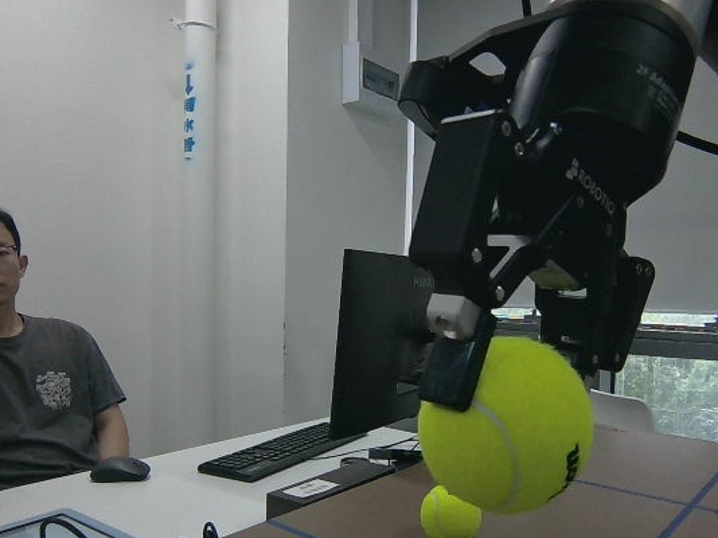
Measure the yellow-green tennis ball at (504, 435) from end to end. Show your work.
Real span ~ 7.1 cm
Edges: (447, 489), (574, 371)
Span in pixels = sqrt((574 - 447)**2 + (489 - 371)**2) = 173 px
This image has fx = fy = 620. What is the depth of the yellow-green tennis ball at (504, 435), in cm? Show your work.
Depth = focal length * real span / span in pixels = 620 * 7.1 / 173 = 25.4 cm
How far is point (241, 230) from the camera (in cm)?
252.4
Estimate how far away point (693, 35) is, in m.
0.282
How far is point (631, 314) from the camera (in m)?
0.313
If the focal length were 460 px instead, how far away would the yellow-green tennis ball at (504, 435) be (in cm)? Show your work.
Depth = focal length * real span / span in pixels = 460 * 7.1 / 173 = 18.9 cm
